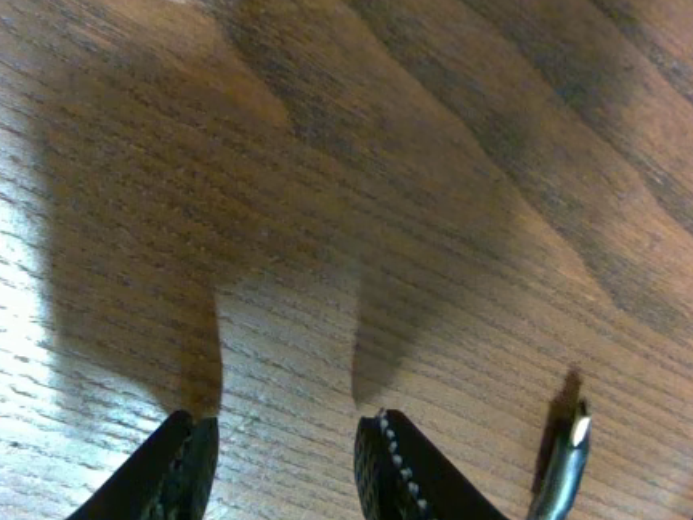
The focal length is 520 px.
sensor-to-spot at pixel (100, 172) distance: 7.8cm
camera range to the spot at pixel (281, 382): 10.0cm
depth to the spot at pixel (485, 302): 10.6cm
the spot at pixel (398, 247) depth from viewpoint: 9.6cm
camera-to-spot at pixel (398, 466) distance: 7.6cm
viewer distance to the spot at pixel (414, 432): 8.5cm
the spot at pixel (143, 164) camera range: 7.9cm
